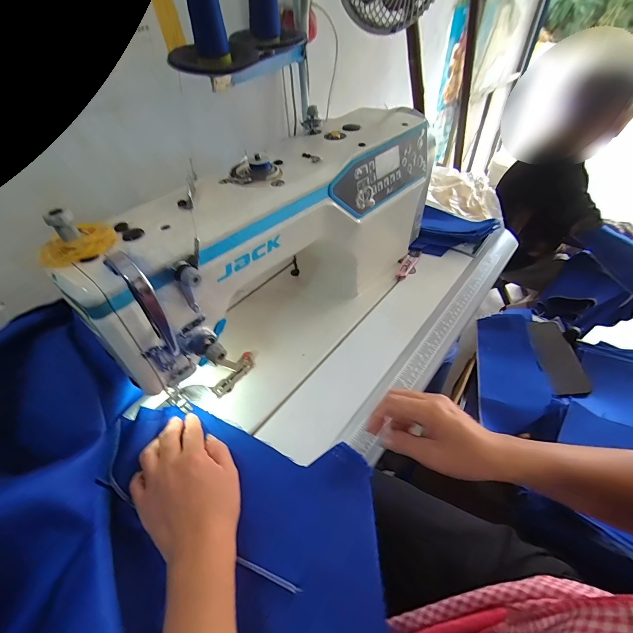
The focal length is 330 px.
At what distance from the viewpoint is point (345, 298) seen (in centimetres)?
53.4

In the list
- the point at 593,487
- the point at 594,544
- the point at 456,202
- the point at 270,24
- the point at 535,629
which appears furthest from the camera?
the point at 456,202

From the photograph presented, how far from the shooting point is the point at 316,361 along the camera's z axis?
45.8cm

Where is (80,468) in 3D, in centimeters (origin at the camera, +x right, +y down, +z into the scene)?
(-19.4, 12.5, 27.1)

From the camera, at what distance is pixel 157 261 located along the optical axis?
0.247 m

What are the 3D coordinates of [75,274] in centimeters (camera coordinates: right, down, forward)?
(-16.8, -2.9, 23.0)

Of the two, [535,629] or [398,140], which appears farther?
[398,140]

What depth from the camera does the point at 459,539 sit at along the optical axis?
0.438m

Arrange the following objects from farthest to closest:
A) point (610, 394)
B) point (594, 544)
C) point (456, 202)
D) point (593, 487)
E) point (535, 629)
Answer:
point (456, 202), point (610, 394), point (594, 544), point (593, 487), point (535, 629)

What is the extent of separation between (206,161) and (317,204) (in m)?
0.528

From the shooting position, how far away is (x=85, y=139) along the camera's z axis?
55.8cm

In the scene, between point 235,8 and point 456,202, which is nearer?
point 235,8

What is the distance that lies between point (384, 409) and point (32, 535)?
0.977 feet

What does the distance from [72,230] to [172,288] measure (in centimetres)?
7.7

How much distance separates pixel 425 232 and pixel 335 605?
0.562 meters

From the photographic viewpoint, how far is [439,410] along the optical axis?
309 mm

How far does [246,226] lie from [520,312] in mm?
685

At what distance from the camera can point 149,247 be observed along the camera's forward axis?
0.251 meters

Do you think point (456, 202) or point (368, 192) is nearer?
point (368, 192)

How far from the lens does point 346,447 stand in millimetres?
364

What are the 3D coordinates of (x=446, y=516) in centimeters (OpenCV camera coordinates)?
(18.0, 27.7, 45.9)

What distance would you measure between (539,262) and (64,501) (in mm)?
1439

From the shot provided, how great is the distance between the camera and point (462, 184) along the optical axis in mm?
1009
